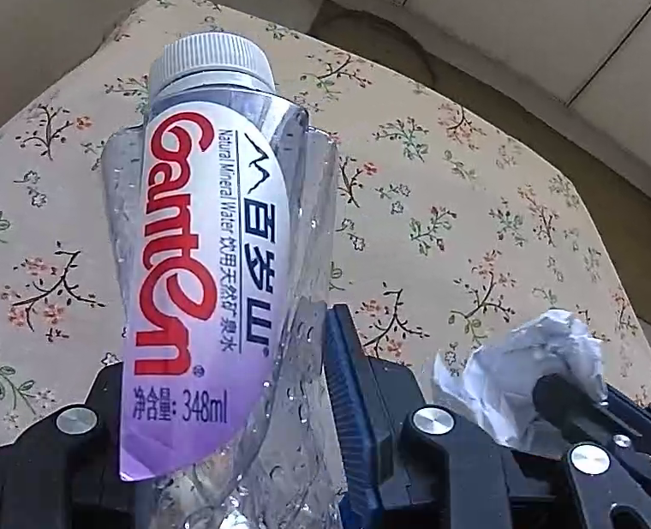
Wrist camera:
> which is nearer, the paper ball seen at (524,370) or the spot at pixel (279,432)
The spot at pixel (279,432)
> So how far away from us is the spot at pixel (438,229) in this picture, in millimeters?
385 millimeters
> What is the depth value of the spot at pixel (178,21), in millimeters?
395 millimeters
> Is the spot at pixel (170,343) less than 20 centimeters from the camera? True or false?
True
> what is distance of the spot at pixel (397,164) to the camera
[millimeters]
396 millimeters
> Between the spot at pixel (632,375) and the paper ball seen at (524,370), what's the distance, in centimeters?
28.5 centimeters
